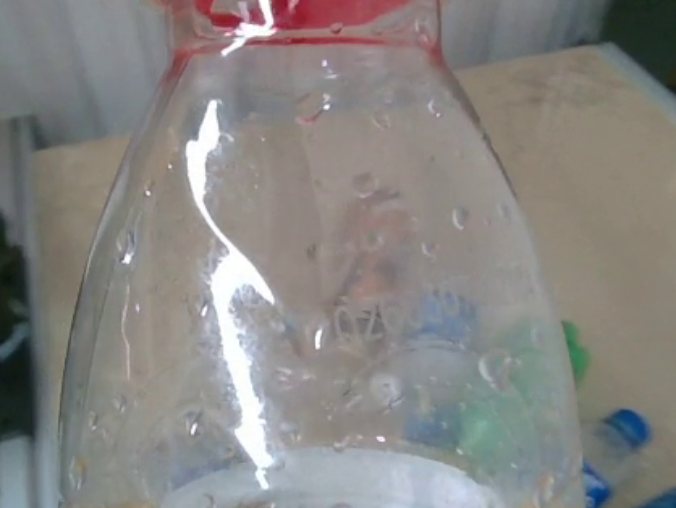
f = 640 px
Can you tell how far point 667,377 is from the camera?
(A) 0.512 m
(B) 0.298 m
A
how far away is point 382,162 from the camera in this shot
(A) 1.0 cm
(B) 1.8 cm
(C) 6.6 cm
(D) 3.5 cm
C
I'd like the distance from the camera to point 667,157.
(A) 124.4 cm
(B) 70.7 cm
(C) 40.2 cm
B
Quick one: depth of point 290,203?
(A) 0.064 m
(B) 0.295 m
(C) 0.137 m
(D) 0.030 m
A
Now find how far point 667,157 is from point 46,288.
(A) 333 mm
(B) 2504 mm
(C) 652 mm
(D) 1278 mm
C
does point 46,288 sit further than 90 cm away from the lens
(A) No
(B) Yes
A
